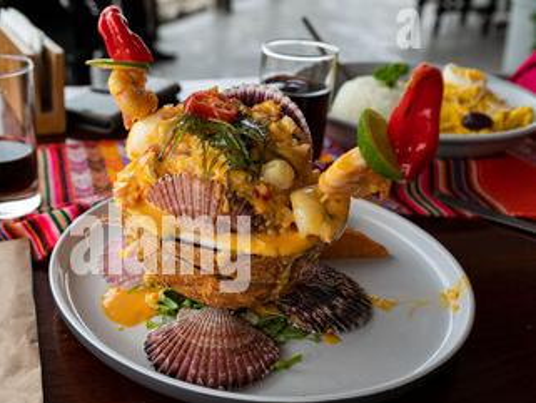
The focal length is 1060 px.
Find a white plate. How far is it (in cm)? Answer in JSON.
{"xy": [323, 365], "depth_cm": 64.5}
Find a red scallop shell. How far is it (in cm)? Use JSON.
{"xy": [212, 350], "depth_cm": 63.1}
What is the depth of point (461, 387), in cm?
63.7
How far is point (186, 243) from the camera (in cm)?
61.5
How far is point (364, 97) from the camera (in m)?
0.980
